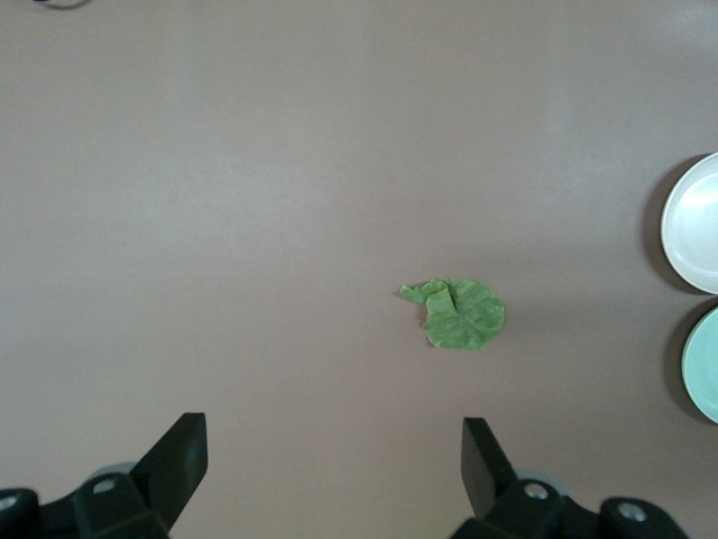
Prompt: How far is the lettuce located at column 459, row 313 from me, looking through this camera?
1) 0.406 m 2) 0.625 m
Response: 2

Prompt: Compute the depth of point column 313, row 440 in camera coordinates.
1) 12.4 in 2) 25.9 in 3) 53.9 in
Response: 2

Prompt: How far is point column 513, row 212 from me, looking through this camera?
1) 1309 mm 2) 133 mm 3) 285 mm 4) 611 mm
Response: 4

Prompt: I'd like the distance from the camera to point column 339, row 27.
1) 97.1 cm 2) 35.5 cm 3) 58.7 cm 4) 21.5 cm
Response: 3

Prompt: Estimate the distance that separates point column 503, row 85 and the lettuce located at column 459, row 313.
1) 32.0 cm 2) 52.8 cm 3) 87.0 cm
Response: 1

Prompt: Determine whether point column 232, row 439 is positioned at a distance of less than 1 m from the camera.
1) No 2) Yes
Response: 2

